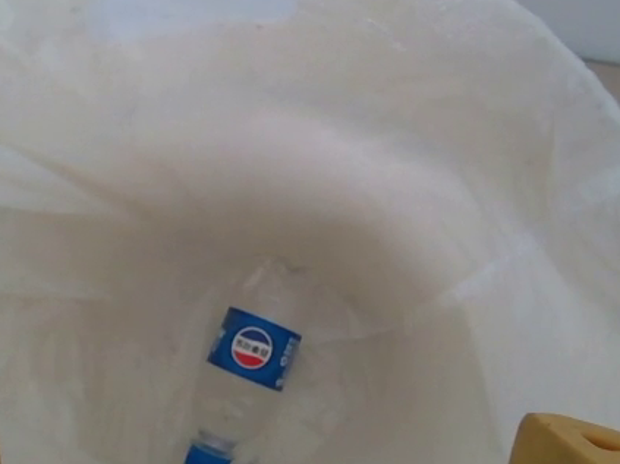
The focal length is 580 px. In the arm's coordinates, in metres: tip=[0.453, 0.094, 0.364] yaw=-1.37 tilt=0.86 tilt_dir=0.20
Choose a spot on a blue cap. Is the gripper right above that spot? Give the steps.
Blue cap: pixel (205, 463)
Spot straight below the gripper: (260, 462)
Offset right in the picture ~ -0.037 m
Offset up in the picture ~ -0.001 m
Picture right, in the arm's axes = (cos(yaw), sin(yaw)) = (cos(-1.37), sin(-1.37)) = (0.199, -0.980)
Picture up, in the arm's axes = (-sin(yaw), cos(yaw)) = (0.980, 0.199)
Move = offset right * picture right + offset up * picture up = -0.037 * (0.199, -0.980) + (-0.001) * (0.980, 0.199) = (-0.008, 0.036) m
Target = tip + move = (0.453, 0.094) + (-0.008, 0.036) = (0.445, 0.130) m
Distance to move = sqrt((-0.008)**2 + 0.036**2) = 0.037 m
Lined up (within 0.02 m)? 0.037 >= 0.02, so no
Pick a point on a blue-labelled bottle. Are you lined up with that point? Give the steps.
Blue-labelled bottle: pixel (251, 353)
Spot straight below the gripper: (260, 462)
Offset right in the picture ~ -0.006 m
Offset up in the picture ~ 0.067 m
Picture right, in the arm's axes = (cos(yaw), sin(yaw)) = (cos(-1.37), sin(-1.37)) = (0.199, -0.980)
Picture up, in the arm's axes = (-sin(yaw), cos(yaw)) = (0.980, 0.199)
Move = offset right * picture right + offset up * picture up = -0.006 * (0.199, -0.980) + 0.067 * (0.980, 0.199) = (0.064, 0.019) m
Target = tip + move = (0.453, 0.094) + (0.064, 0.019) = (0.517, 0.113) m
Distance to move = sqrt(0.064**2 + 0.019**2) = 0.067 m
Lined up (within 0.02 m)? 0.067 >= 0.02, so no
